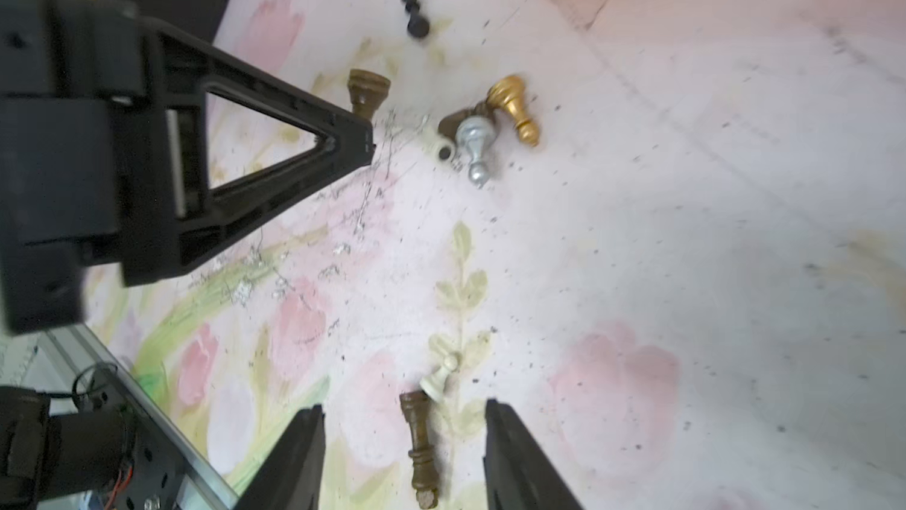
Q: Determine the left-right offset of the silver pawn located at 478,131 from the fingertips.
A: right: 48 mm
Q: how far is the silver pawn located at 478,131 in front of gripper along the direction its pointing
A: ~181 mm
Q: Gripper-frame vertical error to the silver pawn located at 478,131?
A: up: 9 mm
